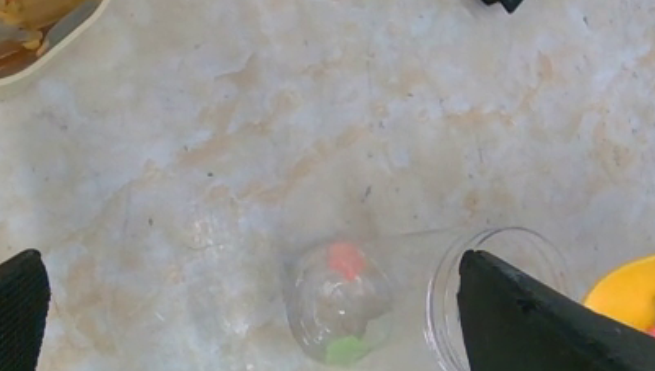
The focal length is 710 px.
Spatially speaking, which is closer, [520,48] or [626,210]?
[520,48]

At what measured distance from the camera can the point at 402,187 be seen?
0.397 meters

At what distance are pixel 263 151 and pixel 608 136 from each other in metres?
0.259

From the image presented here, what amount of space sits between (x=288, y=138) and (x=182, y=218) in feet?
0.235

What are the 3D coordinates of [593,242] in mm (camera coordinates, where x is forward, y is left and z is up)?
(471, -168, -36)

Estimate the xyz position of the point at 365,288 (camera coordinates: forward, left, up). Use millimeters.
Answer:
(361, -18, -52)

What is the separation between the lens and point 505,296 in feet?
0.415

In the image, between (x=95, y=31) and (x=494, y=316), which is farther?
(x=95, y=31)

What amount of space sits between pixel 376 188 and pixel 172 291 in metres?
0.127

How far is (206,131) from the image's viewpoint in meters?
0.340

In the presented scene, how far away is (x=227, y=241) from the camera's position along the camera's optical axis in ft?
1.112

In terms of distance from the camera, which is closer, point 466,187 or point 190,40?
point 190,40

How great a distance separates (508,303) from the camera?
12.5cm

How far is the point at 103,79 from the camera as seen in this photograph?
317 millimetres

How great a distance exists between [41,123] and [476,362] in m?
0.229

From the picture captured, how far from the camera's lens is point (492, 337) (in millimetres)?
132

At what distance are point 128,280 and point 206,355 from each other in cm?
5.1

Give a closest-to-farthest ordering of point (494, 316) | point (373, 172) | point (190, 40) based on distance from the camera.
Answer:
point (494, 316)
point (190, 40)
point (373, 172)

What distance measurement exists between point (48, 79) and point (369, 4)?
0.611 feet

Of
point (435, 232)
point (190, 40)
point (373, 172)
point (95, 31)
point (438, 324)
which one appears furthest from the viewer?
point (373, 172)

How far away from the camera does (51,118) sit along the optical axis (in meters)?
0.302

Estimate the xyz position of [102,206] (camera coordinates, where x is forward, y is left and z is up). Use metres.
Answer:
(0.309, 0.102, -0.010)

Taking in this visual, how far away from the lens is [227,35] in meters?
0.353
